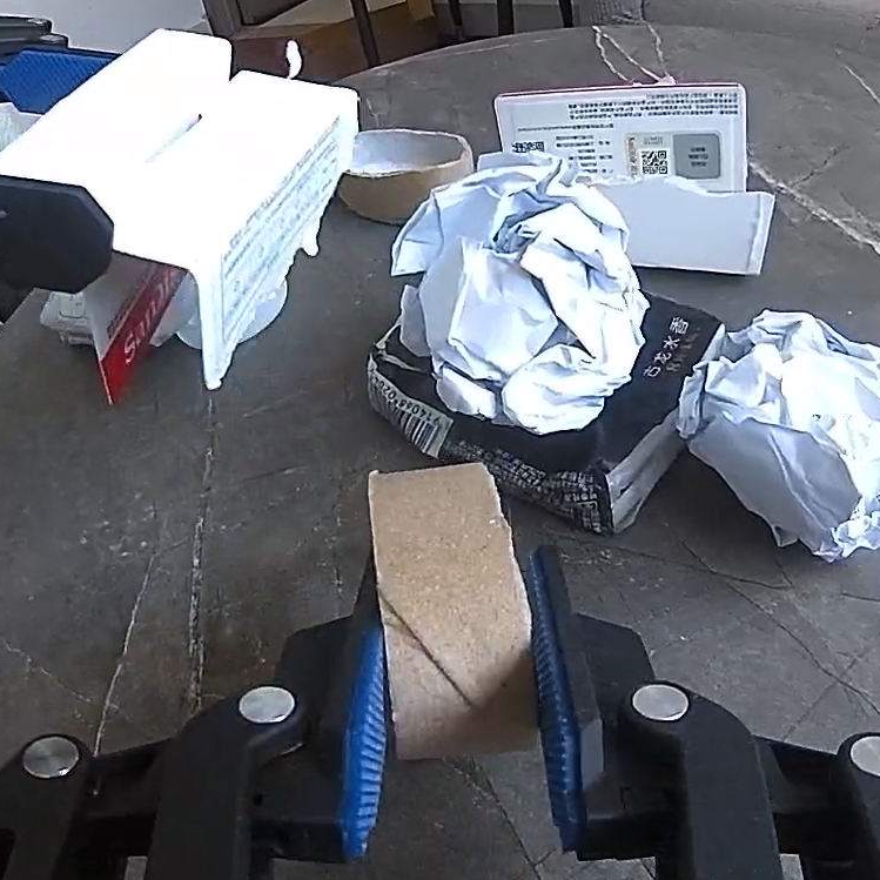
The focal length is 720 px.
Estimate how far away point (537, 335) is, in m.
0.13
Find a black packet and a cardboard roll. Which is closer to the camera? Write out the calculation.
Black packet: pixel (580, 456), depth ≈ 13.9 cm
Cardboard roll: pixel (447, 609), depth ≈ 10.2 cm
Comparison: 10.2 < 13.9
Closer to the camera: cardboard roll
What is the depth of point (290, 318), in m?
0.22
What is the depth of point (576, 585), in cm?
14.2
